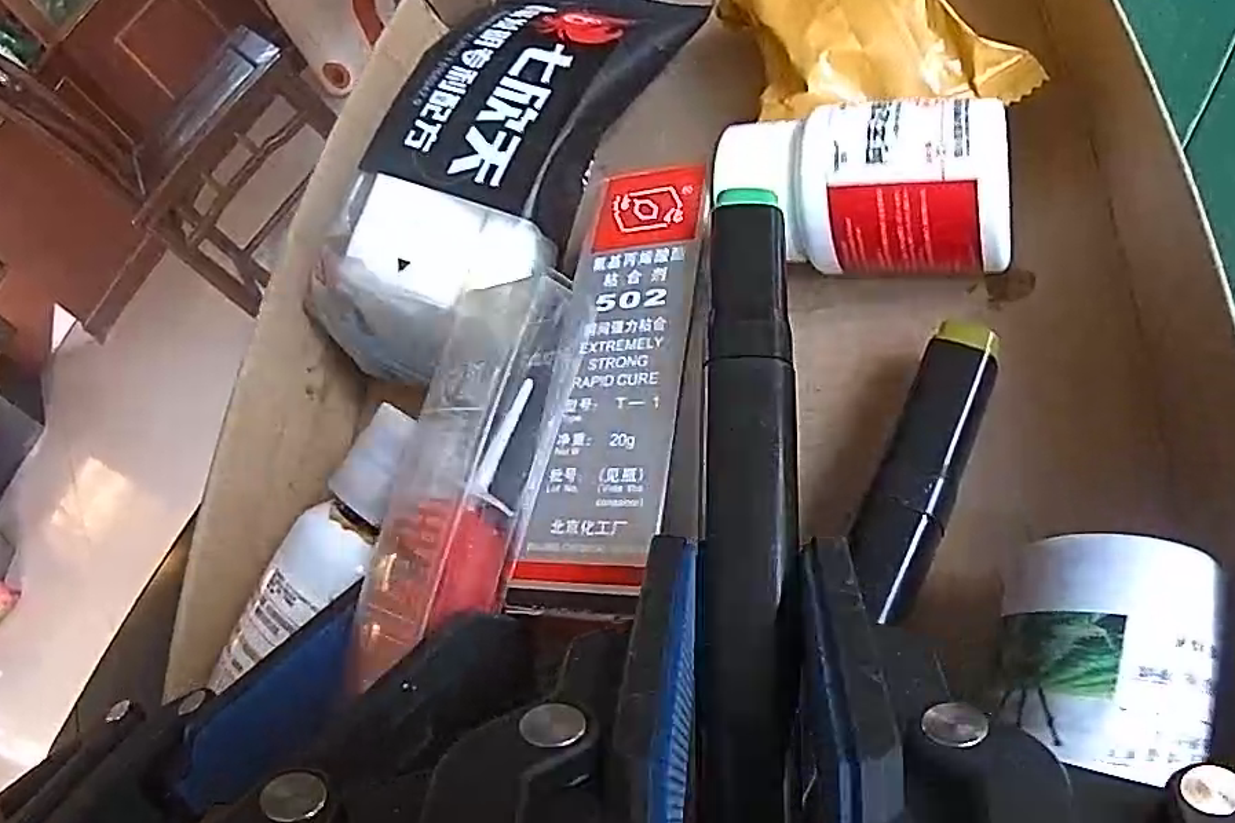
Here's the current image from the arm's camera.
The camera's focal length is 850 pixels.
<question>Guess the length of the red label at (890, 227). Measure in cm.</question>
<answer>2.7 cm</answer>
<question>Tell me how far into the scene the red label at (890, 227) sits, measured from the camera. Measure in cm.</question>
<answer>14.9 cm</answer>
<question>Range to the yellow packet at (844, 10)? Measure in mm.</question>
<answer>184 mm</answer>
